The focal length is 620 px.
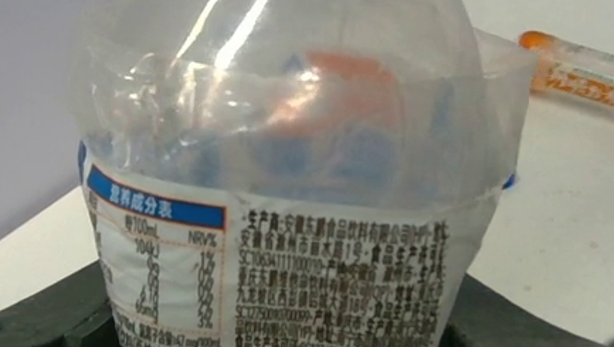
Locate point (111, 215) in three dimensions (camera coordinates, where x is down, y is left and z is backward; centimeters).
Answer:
(0.5, 2.2, -6.8)

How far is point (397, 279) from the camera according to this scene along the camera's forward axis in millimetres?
67

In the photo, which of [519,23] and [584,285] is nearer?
[584,285]

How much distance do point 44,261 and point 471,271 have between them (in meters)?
0.485

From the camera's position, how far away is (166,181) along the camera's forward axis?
64 millimetres

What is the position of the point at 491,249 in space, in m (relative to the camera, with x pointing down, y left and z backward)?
(0.074, -0.180, -0.601)

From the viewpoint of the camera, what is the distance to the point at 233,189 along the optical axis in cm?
6.4

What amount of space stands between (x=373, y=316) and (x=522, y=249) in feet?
1.853

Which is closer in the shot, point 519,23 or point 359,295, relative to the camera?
point 359,295

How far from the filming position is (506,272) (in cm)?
58.0

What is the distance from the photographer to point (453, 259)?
69 mm

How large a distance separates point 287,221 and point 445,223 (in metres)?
0.017

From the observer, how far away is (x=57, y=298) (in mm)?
89

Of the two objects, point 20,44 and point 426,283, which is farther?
point 20,44

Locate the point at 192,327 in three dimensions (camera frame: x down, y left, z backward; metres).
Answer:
(0.017, 0.013, -0.069)

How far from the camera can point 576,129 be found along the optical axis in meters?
0.674

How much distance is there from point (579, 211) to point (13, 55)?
62.3 cm

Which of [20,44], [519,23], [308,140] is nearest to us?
[308,140]

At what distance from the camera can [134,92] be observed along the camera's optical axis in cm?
6.6

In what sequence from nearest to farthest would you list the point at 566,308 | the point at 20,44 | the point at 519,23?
the point at 566,308 → the point at 20,44 → the point at 519,23

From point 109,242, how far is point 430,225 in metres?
0.036

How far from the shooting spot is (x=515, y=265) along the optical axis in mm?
584

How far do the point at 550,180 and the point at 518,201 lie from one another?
44mm
